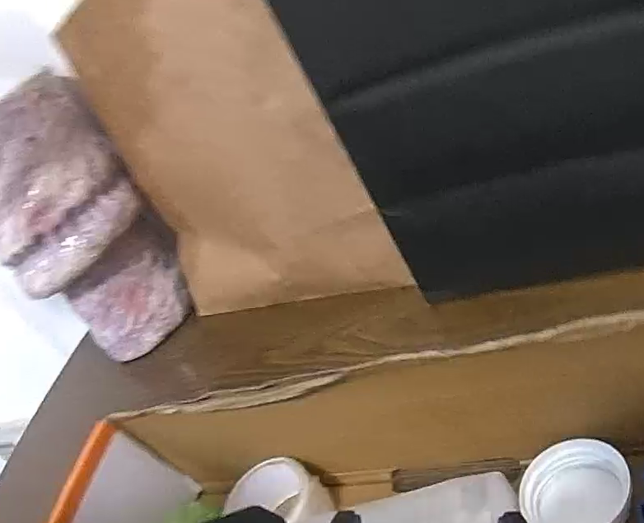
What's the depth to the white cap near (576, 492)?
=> In camera coordinates, the white cap near (576, 492) has a depth of 185mm.
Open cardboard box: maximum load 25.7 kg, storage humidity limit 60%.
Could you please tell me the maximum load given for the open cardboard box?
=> The maximum load given for the box is 25.7 kg.
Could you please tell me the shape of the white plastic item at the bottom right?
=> It is round.
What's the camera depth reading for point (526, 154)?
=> The depth of point (526, 154) is 269mm.
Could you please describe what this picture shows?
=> A tilted close view shows an open cardboard box with white plastic items inside, on a brown wood-look surface beside a brown and black panel and some lumpy, pinkish-purple objects with a shiny surface.
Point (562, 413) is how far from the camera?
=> Point (562, 413) sits 199mm from the camera.
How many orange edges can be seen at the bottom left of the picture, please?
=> There is one orange edge.
